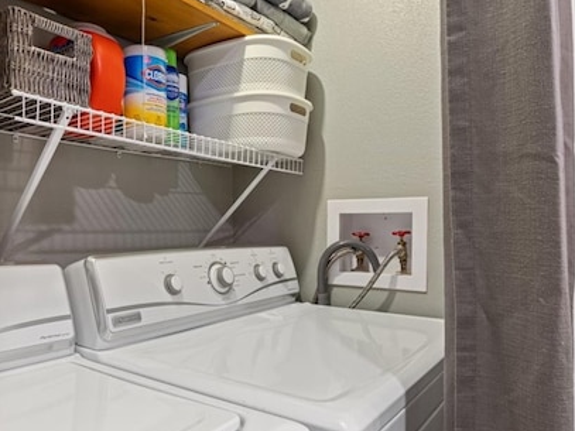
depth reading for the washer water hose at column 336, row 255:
1.5 m
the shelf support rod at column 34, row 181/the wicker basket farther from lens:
The shelf support rod
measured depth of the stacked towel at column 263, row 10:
1.4 m
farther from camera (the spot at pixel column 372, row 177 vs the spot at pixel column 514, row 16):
The spot at pixel column 372, row 177
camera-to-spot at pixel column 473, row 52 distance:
0.8 m
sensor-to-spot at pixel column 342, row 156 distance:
1.5 m
